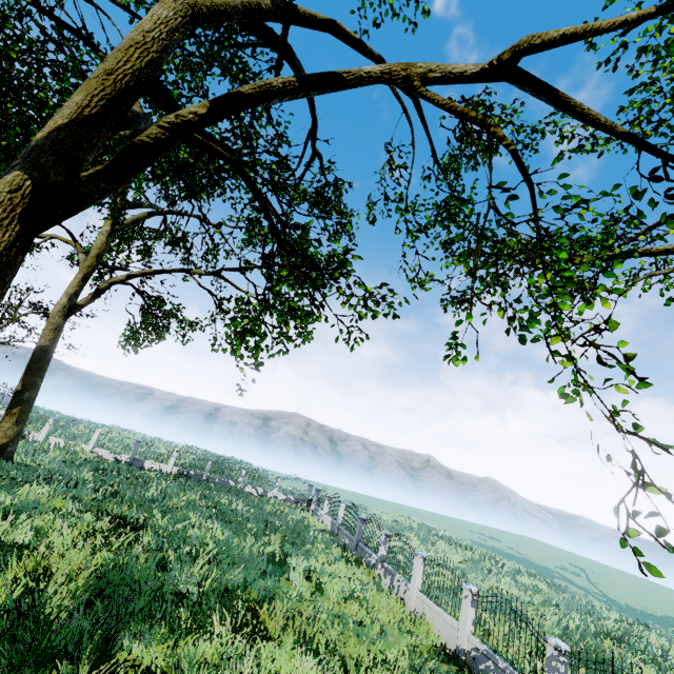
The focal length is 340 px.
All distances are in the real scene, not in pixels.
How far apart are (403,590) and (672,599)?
52.0 m

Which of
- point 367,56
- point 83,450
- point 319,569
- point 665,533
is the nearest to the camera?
point 665,533

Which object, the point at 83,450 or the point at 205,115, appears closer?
the point at 205,115

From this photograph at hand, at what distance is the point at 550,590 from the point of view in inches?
984

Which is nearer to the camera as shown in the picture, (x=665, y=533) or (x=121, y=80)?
(x=665, y=533)

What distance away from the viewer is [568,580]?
34.3 meters

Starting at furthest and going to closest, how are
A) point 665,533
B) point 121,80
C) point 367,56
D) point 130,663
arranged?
point 367,56, point 130,663, point 121,80, point 665,533

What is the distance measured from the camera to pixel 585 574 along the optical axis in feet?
140

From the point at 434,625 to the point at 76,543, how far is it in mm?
13138

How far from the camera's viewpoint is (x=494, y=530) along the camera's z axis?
70.2 metres

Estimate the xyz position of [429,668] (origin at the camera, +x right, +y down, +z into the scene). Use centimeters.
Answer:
(284, 1022, 1040)

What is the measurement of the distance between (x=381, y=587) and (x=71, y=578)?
12.4m

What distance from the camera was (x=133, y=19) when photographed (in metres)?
12.7

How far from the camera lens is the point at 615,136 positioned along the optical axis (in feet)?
17.6

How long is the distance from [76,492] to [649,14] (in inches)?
975

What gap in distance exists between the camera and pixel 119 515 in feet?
51.3

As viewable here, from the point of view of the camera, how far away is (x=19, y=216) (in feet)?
16.5

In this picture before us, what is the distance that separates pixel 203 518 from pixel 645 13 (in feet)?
78.1

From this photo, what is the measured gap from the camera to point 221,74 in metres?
11.8

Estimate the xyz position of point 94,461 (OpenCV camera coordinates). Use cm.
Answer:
(-1821, 936, 2528)

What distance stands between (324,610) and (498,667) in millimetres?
5719

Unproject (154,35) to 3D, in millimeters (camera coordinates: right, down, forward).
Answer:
(-3329, -5498, 6141)
